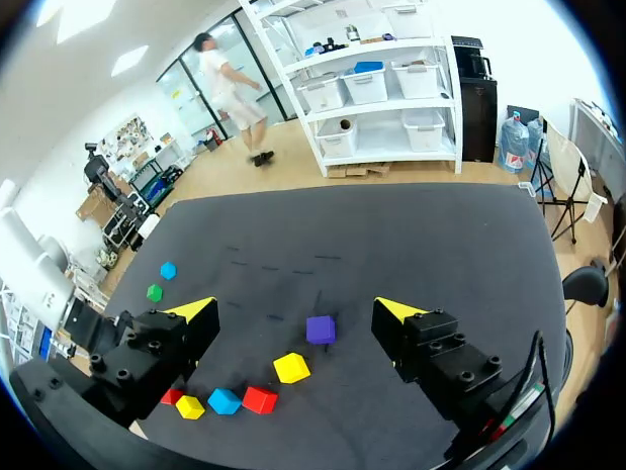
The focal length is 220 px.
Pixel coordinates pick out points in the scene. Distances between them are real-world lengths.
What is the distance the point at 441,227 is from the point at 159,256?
2.487ft

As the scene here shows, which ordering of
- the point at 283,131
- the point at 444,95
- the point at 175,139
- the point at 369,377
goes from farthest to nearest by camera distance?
1. the point at 175,139
2. the point at 283,131
3. the point at 444,95
4. the point at 369,377

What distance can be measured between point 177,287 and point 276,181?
5.847 ft

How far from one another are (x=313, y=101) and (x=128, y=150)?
386.1 centimetres

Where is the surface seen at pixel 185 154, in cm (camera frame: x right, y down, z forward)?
(-282.1, -178.7, 389.6)

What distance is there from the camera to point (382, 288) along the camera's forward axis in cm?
27.7

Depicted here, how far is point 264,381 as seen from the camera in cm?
23.9

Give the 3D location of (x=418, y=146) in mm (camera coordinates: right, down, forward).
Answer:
(763, -629, 1307)

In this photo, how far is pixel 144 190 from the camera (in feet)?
10.45

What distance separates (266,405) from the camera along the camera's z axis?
19.5 centimetres

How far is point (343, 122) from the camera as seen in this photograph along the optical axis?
1375mm

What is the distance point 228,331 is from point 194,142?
16.371 ft

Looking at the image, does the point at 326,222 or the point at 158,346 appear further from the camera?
the point at 326,222

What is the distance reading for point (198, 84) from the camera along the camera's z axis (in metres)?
2.84

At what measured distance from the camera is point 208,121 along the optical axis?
11.504 feet

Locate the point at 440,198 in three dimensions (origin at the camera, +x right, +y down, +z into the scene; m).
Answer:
(0.231, -0.063, 0.333)

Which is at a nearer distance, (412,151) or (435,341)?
(435,341)

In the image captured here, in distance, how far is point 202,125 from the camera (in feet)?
11.83

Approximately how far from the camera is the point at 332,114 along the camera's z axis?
130.8 centimetres

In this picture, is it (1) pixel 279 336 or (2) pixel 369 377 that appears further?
(1) pixel 279 336

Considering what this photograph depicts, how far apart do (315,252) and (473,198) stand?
12.13 inches

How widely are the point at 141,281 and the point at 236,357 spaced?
0.50 metres

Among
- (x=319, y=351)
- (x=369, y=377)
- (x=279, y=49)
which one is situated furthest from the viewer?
(x=279, y=49)
